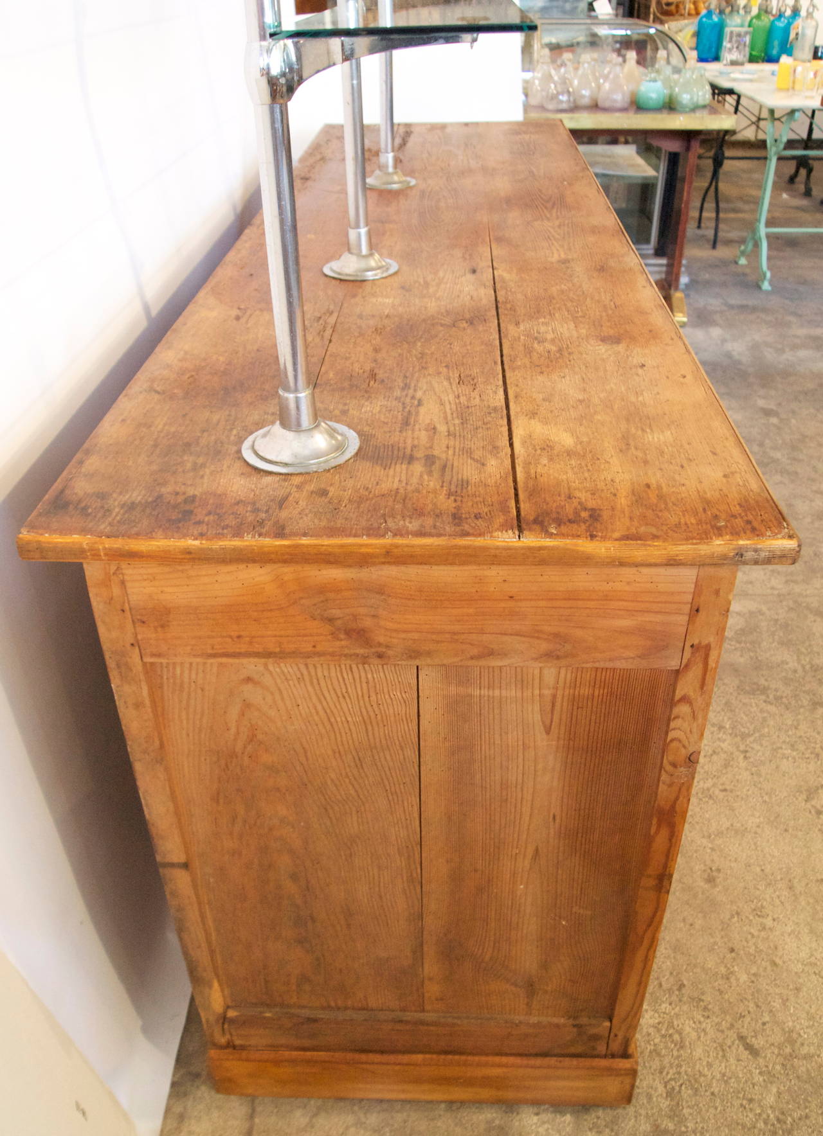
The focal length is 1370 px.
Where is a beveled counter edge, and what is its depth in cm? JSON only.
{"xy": [404, 549], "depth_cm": 135.1}
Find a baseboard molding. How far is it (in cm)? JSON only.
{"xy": [424, 1077], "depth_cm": 187.5}
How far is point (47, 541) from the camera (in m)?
1.352
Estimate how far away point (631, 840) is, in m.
1.627
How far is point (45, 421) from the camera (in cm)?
162.1
